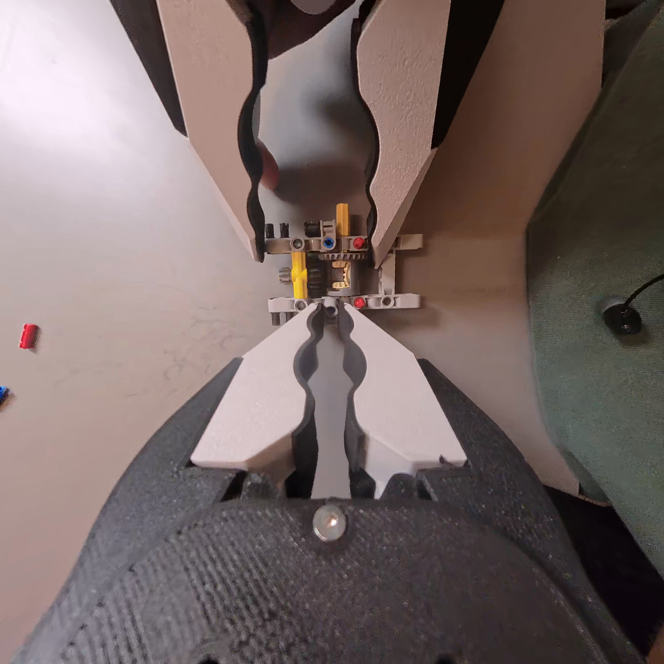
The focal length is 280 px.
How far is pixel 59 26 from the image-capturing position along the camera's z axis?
14.9 centimetres

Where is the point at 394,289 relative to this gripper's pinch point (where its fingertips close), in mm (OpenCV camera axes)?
(36, -10, 8)

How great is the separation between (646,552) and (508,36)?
29.2 centimetres

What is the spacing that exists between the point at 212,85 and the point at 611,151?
176mm

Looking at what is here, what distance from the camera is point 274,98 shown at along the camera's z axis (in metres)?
0.157

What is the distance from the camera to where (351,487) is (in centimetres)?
19.1

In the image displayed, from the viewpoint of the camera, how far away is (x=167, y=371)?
6.93 inches

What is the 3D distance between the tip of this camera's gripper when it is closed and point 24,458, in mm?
222

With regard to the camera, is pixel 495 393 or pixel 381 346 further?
pixel 495 393

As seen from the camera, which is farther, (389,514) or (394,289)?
(394,289)

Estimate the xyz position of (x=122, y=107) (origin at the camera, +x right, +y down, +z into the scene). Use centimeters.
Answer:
(-11.7, -12.5, 15.5)

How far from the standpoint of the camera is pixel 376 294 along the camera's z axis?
162 millimetres

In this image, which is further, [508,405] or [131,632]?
[508,405]

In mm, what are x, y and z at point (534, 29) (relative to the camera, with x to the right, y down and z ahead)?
(113, -169, 156)

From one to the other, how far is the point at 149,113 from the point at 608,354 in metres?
0.284

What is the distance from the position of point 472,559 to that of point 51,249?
0.238m

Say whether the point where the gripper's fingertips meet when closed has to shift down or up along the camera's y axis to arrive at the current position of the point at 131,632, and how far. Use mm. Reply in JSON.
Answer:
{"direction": "down", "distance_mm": 56}

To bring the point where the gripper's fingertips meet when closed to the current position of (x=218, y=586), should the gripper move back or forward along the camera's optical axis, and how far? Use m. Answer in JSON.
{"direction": "back", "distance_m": 0.110}

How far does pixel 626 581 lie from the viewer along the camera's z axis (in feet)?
0.605

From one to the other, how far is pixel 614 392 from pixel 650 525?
0.066 meters

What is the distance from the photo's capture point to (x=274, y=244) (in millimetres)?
150

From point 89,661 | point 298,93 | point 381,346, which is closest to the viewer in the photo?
point 89,661

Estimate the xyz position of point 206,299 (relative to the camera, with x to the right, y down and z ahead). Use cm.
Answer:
(-7.7, -2.0, 17.1)

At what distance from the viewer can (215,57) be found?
82 millimetres

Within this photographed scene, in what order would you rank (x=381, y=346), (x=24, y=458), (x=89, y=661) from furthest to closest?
(x=24, y=458) → (x=381, y=346) → (x=89, y=661)

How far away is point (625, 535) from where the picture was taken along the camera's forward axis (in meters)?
0.184

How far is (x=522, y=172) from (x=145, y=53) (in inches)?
7.43
